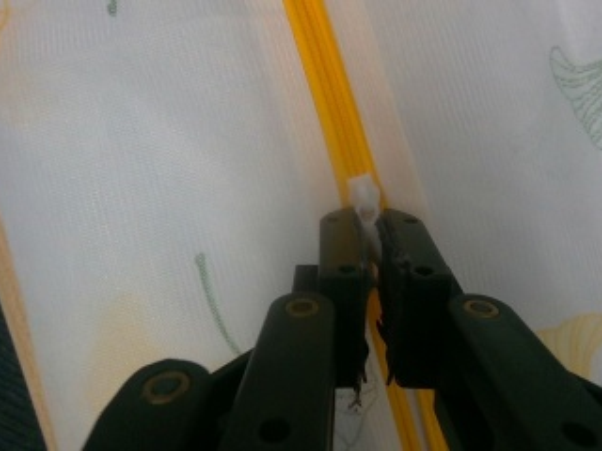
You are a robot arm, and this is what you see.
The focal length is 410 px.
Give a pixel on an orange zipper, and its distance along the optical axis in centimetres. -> (324,85), 10.3 centimeters
